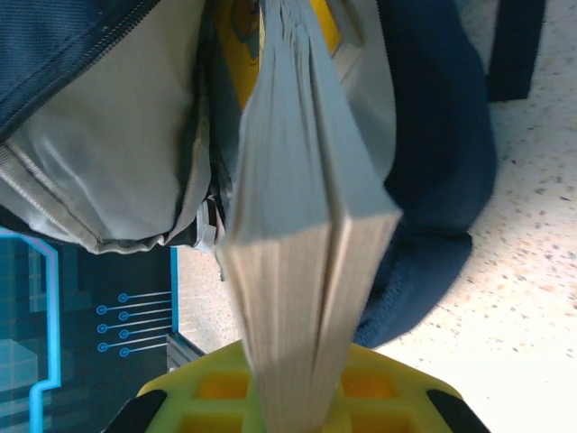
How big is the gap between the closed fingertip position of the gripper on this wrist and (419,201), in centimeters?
11.5

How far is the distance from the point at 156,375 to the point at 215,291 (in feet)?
1.123

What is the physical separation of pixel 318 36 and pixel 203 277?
1.821 feet

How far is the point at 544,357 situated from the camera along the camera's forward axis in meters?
0.184

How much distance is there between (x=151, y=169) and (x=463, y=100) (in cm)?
20.3

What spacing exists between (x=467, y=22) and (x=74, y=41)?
0.703 ft

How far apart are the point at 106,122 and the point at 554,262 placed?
0.258 meters

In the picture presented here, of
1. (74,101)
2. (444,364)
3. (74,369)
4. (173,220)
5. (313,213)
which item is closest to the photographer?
(313,213)

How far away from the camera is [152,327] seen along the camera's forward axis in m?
0.740

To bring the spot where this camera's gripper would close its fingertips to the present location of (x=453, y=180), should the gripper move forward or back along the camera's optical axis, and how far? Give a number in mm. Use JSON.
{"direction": "forward", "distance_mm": 79}

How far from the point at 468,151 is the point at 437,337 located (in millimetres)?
130

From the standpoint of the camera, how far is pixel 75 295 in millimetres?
662

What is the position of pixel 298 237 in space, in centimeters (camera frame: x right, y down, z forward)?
(0.1, 0.2, 4.7)

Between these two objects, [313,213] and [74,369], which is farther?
[74,369]

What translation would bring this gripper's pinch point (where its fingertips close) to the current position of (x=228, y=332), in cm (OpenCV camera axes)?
(-8.9, 12.6, 41.2)

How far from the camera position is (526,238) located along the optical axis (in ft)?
0.625

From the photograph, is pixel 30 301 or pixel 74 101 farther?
pixel 30 301

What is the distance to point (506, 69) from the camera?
19.7 centimetres

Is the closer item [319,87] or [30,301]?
[319,87]

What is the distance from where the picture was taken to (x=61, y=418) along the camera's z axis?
0.645 m

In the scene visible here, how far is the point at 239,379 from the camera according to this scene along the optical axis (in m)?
0.071

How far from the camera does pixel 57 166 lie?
181mm

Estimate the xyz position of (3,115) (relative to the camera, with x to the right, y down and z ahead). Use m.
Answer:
(-0.111, -0.040, 0.136)

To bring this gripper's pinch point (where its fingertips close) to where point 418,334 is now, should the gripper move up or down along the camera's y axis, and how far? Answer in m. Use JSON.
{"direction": "down", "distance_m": 0.045}

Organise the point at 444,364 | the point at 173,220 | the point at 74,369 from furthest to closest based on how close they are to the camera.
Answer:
the point at 74,369, the point at 173,220, the point at 444,364

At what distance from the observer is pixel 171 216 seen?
0.951 ft

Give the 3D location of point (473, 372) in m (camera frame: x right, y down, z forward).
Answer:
(0.113, 0.093, 0.215)
